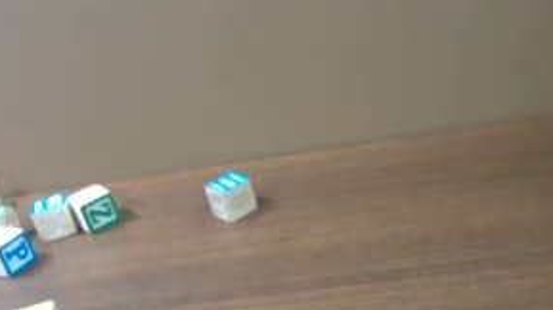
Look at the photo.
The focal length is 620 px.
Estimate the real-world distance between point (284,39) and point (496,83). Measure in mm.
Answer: Between point (284,39) and point (496,83), the distance is 212 millimetres.
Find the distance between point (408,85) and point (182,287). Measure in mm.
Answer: Straight-line distance, point (408,85) to point (182,287): 288 millimetres.
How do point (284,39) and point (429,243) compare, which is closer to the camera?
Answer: Of point (429,243) and point (284,39), the one nearer the lens is point (429,243).
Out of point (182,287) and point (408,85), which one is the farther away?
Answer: Depth comparison of point (182,287) and point (408,85): the farther is point (408,85).
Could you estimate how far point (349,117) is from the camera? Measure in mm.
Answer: Point (349,117) appears at a camera distance of 624 millimetres.
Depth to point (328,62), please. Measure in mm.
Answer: Point (328,62) sits 602 millimetres from the camera.
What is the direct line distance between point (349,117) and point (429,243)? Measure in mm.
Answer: The direct distance between point (349,117) and point (429,243) works out to 212 millimetres.
